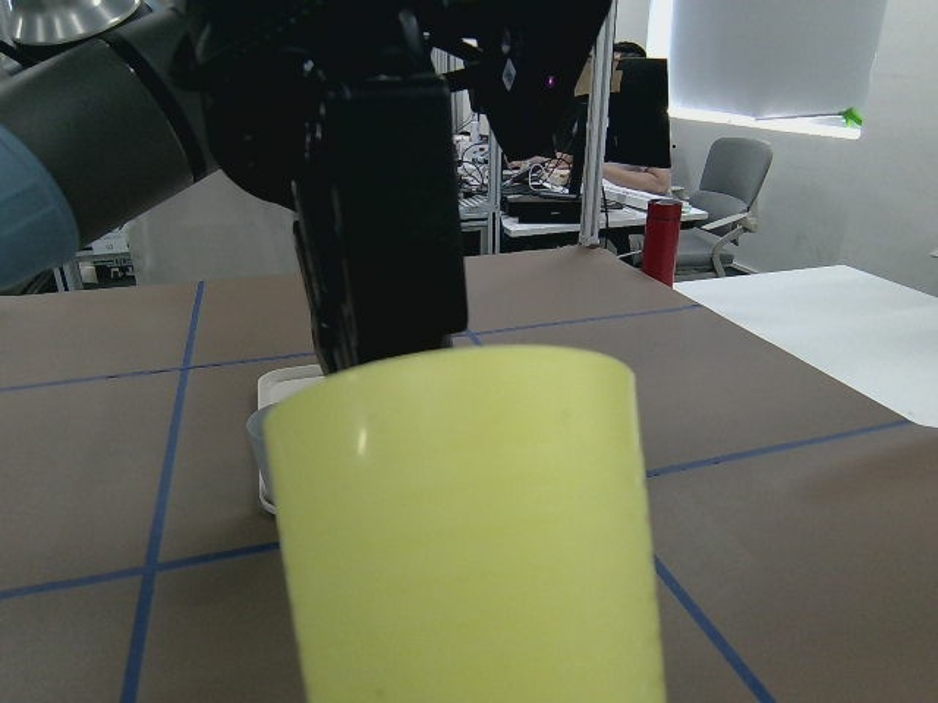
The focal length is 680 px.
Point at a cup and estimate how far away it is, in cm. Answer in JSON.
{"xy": [463, 501], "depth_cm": 12.1}
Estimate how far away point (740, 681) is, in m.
0.452
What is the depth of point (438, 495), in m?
0.121
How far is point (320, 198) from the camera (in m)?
0.190
